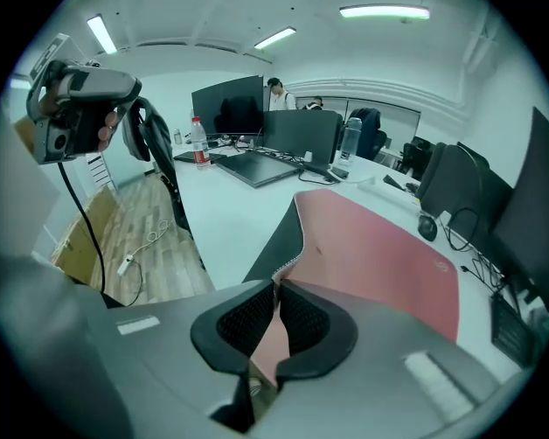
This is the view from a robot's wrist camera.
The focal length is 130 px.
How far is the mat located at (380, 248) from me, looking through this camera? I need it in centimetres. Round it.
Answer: Roughly 21 cm.
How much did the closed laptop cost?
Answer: The photo doesn't show what the laptop cost, so I can't tell.
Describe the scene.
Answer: This is a wide-angle view of an office with a long white desk holding monitors, a closed laptop, bottles and a pink mat. Two people are in the background, and a hand holds a dark device at the left. Black gripper fingers are at the bottom, close to the mat.
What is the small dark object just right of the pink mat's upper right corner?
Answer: A computer mouse
